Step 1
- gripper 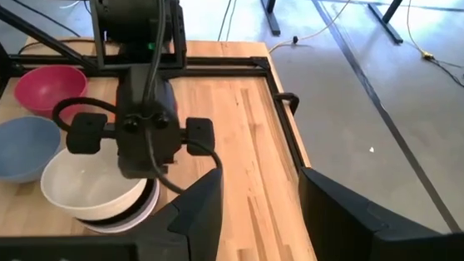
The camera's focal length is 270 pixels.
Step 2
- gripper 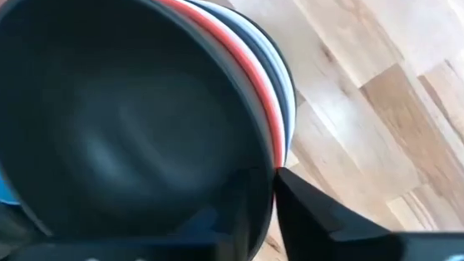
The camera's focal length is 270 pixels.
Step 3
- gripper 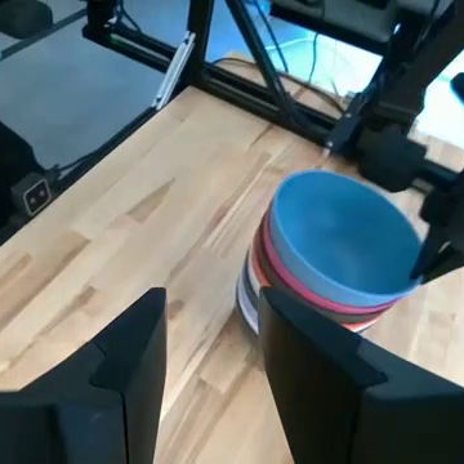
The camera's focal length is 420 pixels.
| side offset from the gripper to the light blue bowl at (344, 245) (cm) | right 17 |
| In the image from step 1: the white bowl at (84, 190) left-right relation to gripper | left |
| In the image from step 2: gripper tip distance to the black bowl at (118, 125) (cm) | 10 |
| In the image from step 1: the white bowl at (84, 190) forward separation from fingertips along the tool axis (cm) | 27 |
